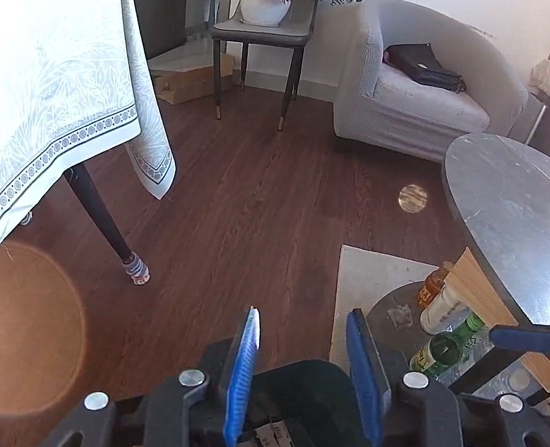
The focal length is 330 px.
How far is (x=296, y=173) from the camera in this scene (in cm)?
118.7

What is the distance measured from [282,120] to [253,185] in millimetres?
442

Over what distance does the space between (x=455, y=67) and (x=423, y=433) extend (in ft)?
5.277

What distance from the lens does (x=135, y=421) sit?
69 mm

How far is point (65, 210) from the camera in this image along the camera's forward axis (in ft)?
3.080

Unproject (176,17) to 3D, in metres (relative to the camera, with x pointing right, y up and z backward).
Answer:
(-0.849, 1.712, -2.248)

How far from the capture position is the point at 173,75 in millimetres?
1620

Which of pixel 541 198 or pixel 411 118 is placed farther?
pixel 411 118

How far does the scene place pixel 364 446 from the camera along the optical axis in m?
0.365

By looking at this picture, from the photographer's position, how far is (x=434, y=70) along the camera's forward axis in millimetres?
1119

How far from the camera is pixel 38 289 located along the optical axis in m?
0.715

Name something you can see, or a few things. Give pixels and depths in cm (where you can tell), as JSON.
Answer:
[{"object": "white patterned cloth", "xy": [1, 105]}, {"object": "black bag", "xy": [422, 65], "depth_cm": 114.3}, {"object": "grey chair", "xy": [273, 25], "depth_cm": 126.6}, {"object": "brown wood-plank floor", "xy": [251, 201], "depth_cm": 105.2}, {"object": "grey armchair", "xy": [411, 94], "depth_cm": 102.8}]

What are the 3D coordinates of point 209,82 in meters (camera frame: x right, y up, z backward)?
(-0.355, 0.747, -1.600)

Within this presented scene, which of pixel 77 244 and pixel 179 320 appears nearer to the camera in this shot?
pixel 179 320

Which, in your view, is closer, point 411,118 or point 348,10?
point 411,118

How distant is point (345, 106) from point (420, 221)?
0.505 meters

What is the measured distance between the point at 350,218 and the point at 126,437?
1016 mm

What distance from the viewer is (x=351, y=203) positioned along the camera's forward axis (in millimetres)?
1098
